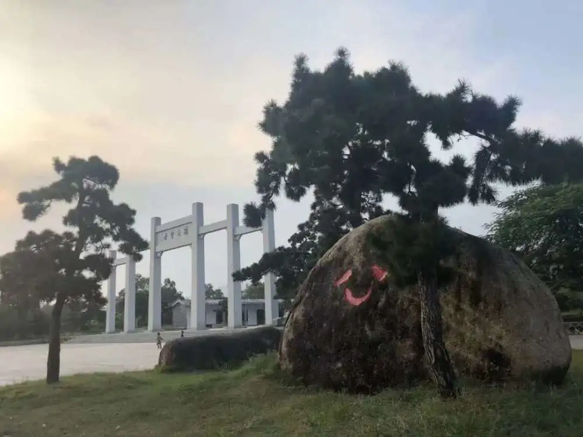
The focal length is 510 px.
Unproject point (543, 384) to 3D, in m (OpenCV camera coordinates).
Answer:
(2.26, 1.49, 4.62)

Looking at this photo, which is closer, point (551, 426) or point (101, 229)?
point (551, 426)

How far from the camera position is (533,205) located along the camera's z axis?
48.1 feet

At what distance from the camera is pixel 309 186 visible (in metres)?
6.57

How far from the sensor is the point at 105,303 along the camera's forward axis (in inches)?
343

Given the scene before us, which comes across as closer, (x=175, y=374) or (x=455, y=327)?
(x=455, y=327)

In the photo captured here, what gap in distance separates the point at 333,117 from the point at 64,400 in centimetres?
488

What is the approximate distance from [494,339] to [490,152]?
1806mm

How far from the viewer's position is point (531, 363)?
466cm

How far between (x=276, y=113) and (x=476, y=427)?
3.98 m

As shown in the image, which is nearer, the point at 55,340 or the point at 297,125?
the point at 297,125

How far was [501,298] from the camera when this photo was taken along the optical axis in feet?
16.3

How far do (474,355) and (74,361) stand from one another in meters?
13.2

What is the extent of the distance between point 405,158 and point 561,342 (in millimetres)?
2272

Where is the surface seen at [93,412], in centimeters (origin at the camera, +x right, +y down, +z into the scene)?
(-221, 217, 575)

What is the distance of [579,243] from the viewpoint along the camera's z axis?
14062mm

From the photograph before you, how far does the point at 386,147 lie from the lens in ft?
16.7

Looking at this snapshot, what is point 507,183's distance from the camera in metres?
5.09

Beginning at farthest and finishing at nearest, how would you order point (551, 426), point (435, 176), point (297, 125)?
point (297, 125) → point (435, 176) → point (551, 426)

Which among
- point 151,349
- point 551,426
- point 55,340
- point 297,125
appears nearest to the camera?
point 551,426

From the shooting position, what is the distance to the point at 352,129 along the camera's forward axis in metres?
5.11

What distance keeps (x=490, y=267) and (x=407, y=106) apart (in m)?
1.81

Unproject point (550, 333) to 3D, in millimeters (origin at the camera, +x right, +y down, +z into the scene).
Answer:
(2410, 1073, 4793)
